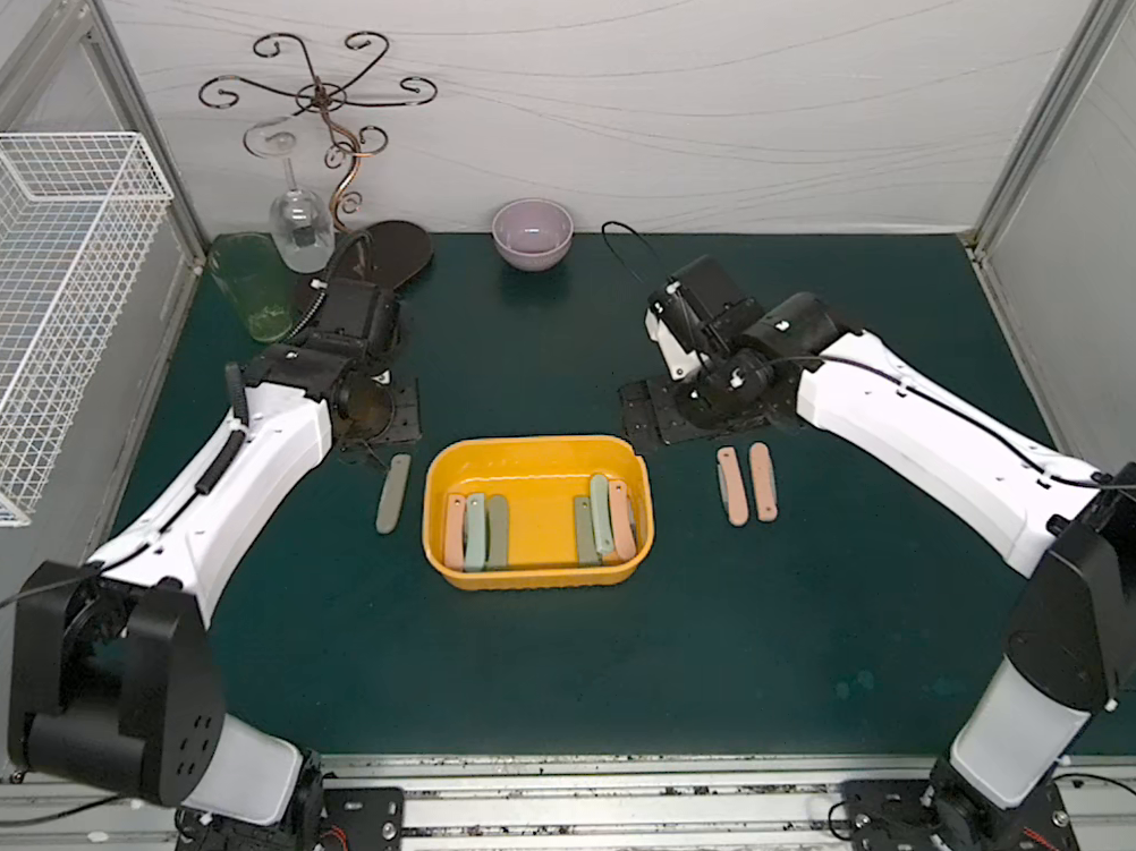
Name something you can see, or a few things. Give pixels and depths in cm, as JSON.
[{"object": "lilac ceramic bowl", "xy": [528, 236], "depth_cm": 120.7}, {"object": "aluminium base rail", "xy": [752, 818], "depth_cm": 76.8}, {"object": "bronze scroll cup stand", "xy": [375, 256], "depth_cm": 119.4}]
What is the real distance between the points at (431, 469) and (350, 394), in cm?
32.7
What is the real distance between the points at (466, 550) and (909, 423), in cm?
54.3
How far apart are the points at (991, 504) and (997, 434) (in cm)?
4.4
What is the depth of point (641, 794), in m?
0.780
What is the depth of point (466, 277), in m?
1.244
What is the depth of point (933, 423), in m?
0.524
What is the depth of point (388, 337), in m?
0.712
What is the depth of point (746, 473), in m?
0.988
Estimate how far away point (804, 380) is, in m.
0.572
